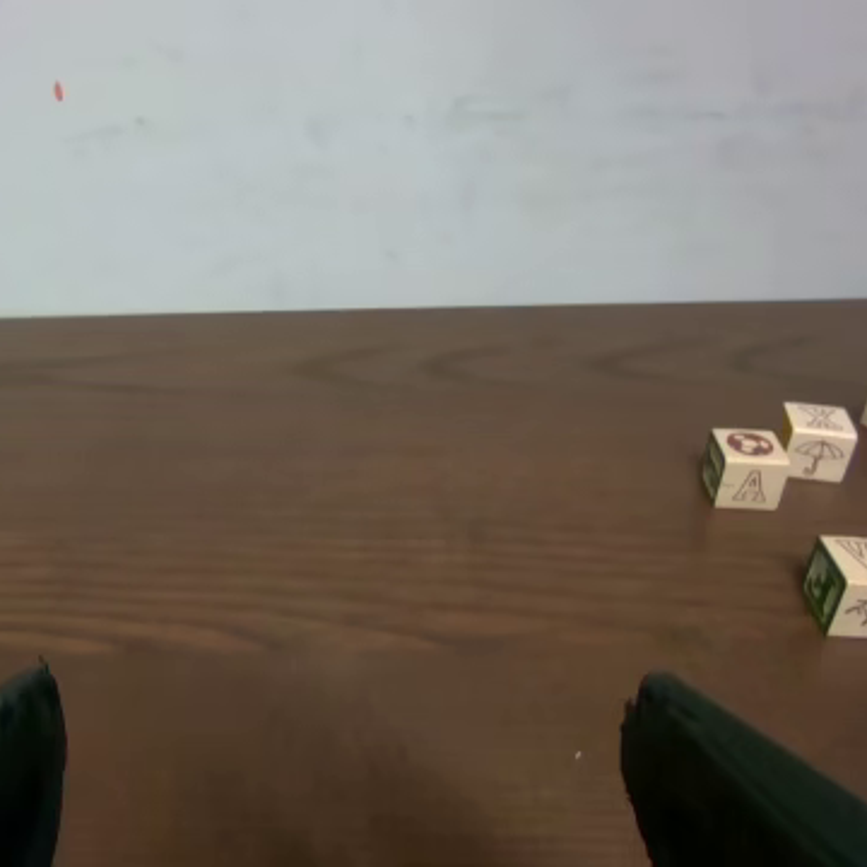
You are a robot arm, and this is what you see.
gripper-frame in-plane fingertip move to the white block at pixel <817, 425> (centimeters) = 23.9 right, 9.6 down
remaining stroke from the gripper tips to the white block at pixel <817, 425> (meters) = 0.285
